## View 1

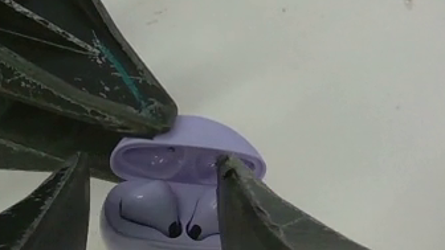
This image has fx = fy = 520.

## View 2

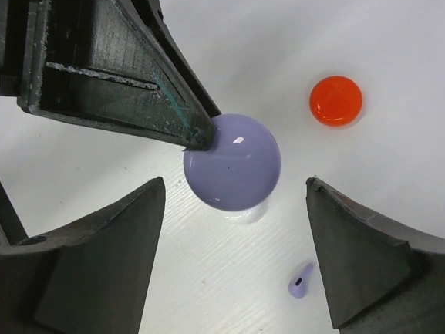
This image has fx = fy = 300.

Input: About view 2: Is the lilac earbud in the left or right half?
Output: right
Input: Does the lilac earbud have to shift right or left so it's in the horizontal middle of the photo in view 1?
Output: right
